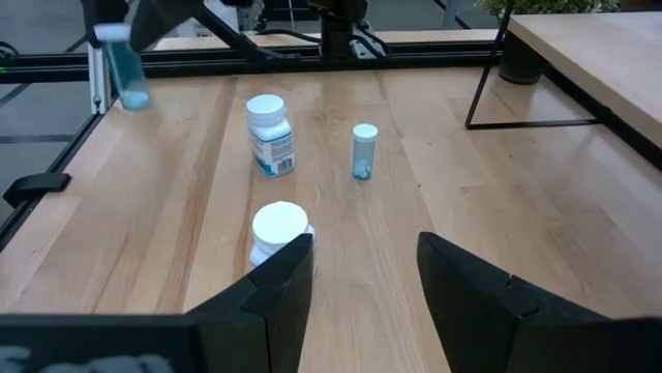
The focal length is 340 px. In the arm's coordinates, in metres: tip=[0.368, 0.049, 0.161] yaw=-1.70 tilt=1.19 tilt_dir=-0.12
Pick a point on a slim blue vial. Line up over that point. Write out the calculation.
Slim blue vial: pixel (364, 150)
Going straight down, the gripper lands: below the picture
Offset right in the picture ≈ 0.021 m
Offset up in the picture ≈ 0.229 m
Picture right, in the arm's axes = (cos(yaw), sin(yaw)) = (cos(-1.70), sin(-1.70)) = (-0.129, -0.992)
Picture up, in the arm's axes = (-sin(yaw), cos(yaw)) = (0.992, -0.129)
Move = offset right × picture right + offset up × picture up = 0.021 × (-0.129, -0.992) + 0.229 × (0.992, -0.129) = (0.224, -0.050) m
Goal = tip + move = (0.368, 0.049) + (0.224, -0.050) = (0.592, -0.001) m
Length of the move = √(0.224² + (-0.050)²) = 0.230 m
Lined up before moving (within 0.02 m)? 0.230 ≥ 0.02, so no
